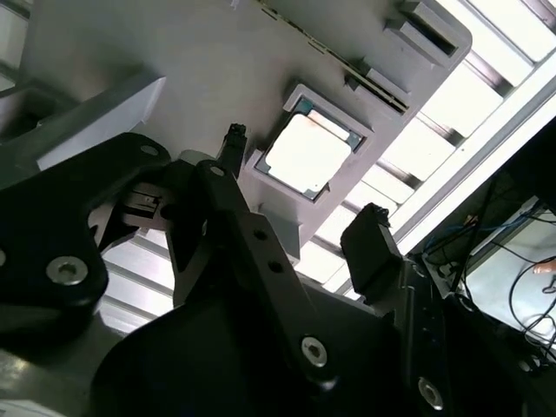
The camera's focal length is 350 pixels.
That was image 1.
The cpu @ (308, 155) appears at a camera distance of 21.5 cm.
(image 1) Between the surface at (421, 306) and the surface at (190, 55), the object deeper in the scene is the surface at (190, 55).
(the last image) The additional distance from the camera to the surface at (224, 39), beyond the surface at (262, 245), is 11.1 cm.
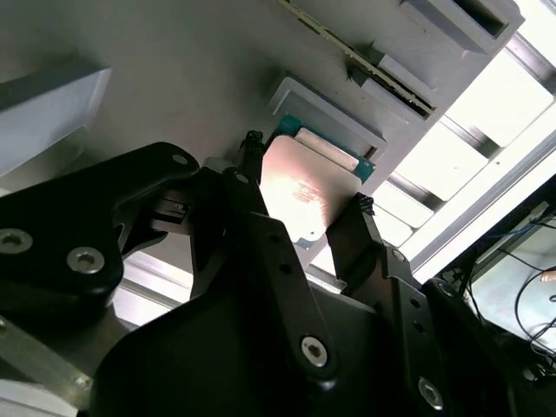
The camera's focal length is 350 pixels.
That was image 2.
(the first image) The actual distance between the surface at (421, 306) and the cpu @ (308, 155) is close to 13.5 cm.
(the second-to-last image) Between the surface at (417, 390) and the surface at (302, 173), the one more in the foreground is the surface at (417, 390).
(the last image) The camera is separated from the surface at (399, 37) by 14.6 cm.
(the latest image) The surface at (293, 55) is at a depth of 15.0 cm.
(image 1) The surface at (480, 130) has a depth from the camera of 22.7 cm.
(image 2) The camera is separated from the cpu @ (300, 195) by 14.5 cm.
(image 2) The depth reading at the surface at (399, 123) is 16.5 cm.
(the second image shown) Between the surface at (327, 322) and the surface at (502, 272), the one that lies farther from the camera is the surface at (502, 272).
